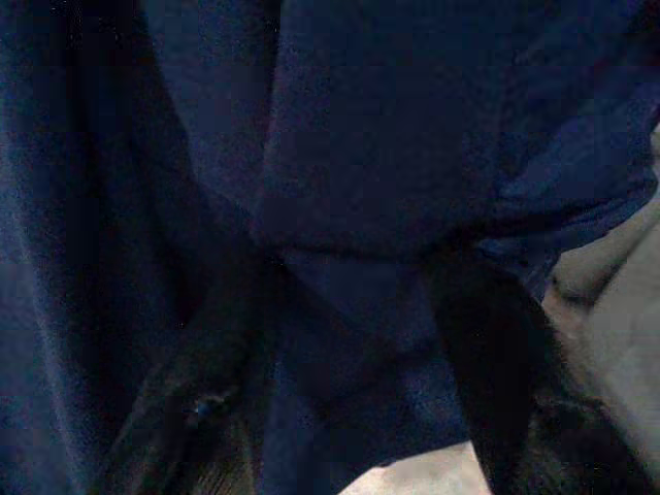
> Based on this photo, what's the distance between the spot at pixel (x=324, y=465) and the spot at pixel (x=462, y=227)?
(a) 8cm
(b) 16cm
a
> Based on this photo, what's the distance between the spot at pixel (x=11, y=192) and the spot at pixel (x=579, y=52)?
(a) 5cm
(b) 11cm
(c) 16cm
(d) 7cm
b
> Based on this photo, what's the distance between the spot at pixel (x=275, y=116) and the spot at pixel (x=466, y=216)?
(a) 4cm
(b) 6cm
a
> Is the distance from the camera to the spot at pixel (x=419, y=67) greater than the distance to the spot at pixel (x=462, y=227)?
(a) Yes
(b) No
b
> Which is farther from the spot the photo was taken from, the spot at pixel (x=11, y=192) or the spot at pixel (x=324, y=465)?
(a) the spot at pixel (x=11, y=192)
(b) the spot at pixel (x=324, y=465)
b
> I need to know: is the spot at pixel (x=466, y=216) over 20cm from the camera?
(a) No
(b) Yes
a
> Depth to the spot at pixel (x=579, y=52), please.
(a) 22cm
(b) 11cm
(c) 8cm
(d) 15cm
c
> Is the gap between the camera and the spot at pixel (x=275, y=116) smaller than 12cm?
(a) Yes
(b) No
a
